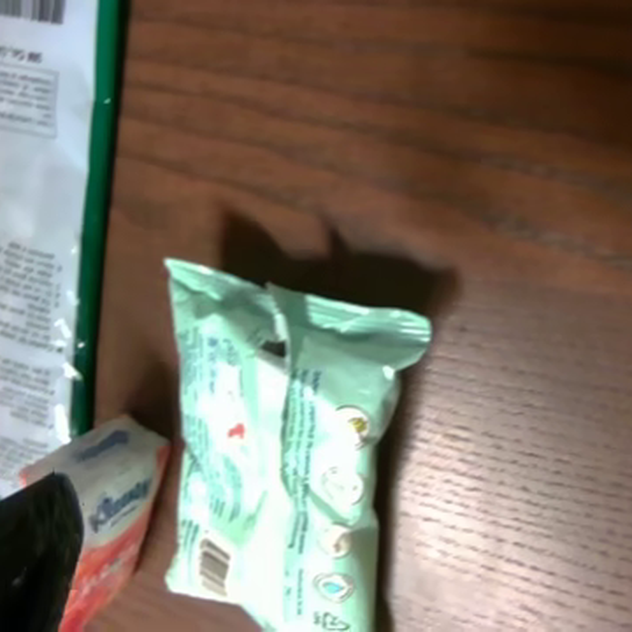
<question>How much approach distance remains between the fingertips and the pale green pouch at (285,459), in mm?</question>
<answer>60 millimetres.</answer>
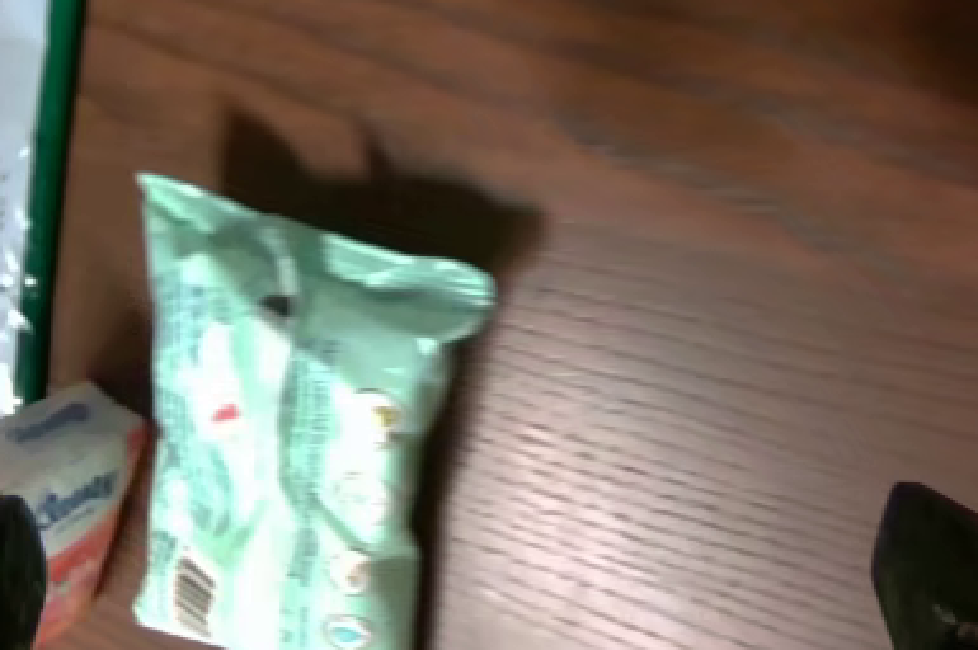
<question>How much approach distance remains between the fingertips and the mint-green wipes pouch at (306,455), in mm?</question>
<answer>67 millimetres.</answer>
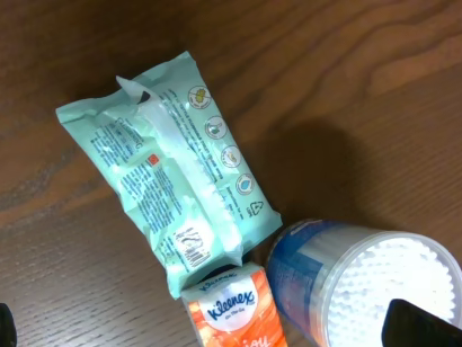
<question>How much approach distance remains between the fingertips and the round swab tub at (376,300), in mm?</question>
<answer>71 millimetres.</answer>
